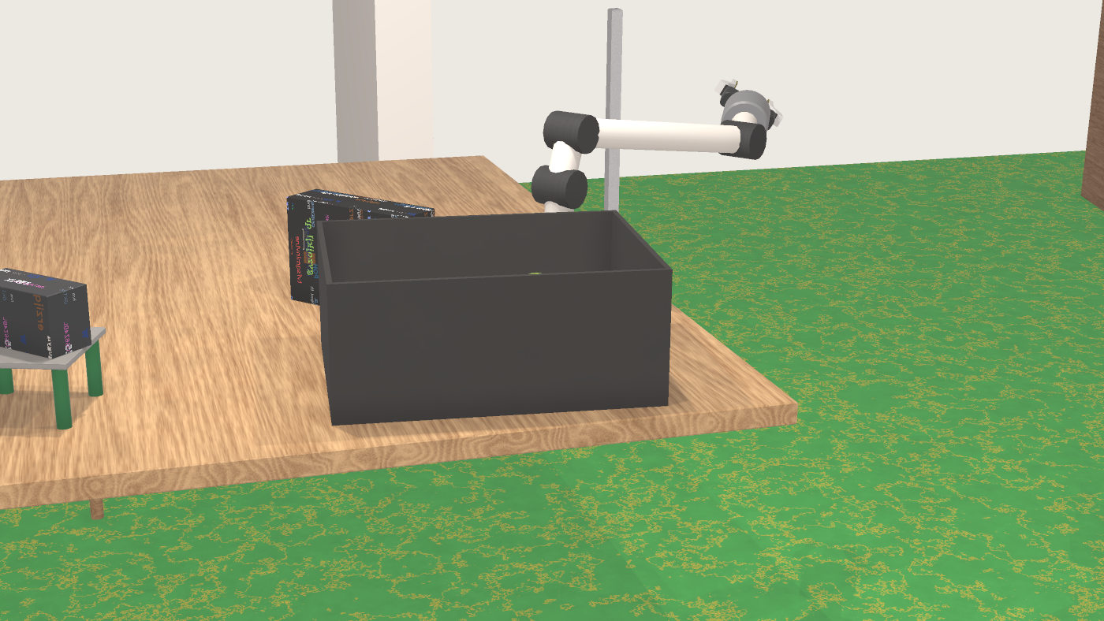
(1) Distance to point (x=515, y=221) exceeds distance to the box seen at (x=42, y=314) by how much?
Options: 0.12 meters | 0.20 meters | 0.32 meters
Solution: 0.32 meters
(2) When you look at this picture and think about how far things are from the camera, which would you say is nearer, point (x=614, y=343) or point (x=1001, y=571)?
Options: point (x=1001, y=571) | point (x=614, y=343)
Solution: point (x=614, y=343)
(3) If I drew a straight line from the box seen at (x=42, y=314) to point (x=490, y=260), how long would it be?
Options: 0.32 meters | 1.09 meters | 0.18 meters | 0.59 meters
Solution: 0.59 meters
(4) what depth is point (x=603, y=375) at
Options: 3.02 meters | 1.82 meters | 1.10 meters | 0.67 meters
Solution: 1.82 meters
(5) How far does point (x=716, y=196) lie from the point of view of this shot?
Options: 6.47 meters | 3.77 meters
Solution: 6.47 meters
(6) Looking at this photo, what's the depth of point (x=486, y=247)?
Options: 7.16 meters | 1.10 meters | 2.06 meters | 3.84 meters
Solution: 2.06 meters
(7) From the camera, how far is point (x=490, y=260)?
Options: 2.06 meters | 3.32 meters | 8.61 meters | 5.35 meters
Solution: 2.06 meters
